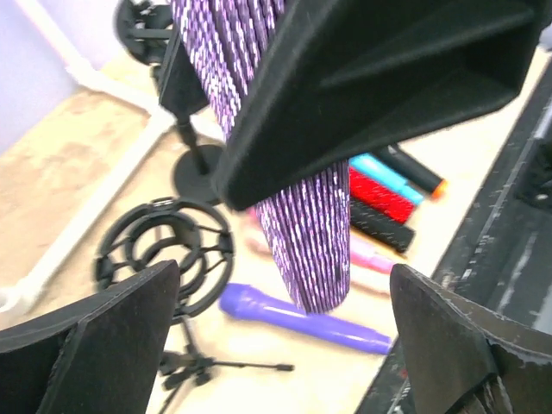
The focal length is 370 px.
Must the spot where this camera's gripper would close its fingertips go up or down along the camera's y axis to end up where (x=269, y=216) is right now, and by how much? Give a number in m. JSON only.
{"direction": "up", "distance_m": 0.022}

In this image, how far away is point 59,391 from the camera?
0.077m

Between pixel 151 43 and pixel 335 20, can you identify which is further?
pixel 151 43

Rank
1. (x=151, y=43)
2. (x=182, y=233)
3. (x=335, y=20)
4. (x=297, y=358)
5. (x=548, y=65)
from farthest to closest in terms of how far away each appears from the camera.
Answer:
(x=548, y=65) > (x=297, y=358) > (x=151, y=43) > (x=182, y=233) > (x=335, y=20)

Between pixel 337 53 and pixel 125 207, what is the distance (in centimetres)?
59.6

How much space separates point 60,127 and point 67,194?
14.0 centimetres

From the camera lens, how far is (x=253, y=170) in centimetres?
8.1

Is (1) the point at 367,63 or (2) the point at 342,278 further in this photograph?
(2) the point at 342,278

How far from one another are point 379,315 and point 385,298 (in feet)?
0.083

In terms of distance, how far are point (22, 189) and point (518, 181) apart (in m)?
0.815

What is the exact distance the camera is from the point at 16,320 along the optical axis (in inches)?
21.69

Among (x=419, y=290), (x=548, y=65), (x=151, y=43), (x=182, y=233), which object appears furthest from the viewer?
(x=548, y=65)

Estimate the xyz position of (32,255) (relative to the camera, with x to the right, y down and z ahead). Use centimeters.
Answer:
(-37.0, 7.4, 59.0)

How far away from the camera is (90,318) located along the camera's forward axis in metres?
0.089

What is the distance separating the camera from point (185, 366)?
0.473 metres

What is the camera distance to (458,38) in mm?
78

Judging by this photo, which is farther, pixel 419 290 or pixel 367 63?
pixel 419 290

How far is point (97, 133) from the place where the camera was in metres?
0.674

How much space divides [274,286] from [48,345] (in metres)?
0.481

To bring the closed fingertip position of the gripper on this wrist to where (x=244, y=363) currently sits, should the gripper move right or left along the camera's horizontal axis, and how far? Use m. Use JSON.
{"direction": "left", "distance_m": 0.045}

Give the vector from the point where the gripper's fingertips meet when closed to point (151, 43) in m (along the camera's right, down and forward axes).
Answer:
(-0.139, -0.203, 0.266)

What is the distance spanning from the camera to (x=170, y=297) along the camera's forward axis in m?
0.140

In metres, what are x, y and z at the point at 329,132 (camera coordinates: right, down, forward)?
(0.012, -0.017, 0.084)

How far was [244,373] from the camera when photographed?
0.502 metres

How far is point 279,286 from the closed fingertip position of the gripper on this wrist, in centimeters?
40.6

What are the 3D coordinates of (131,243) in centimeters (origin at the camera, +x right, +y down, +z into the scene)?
(-9.7, 2.5, 25.9)
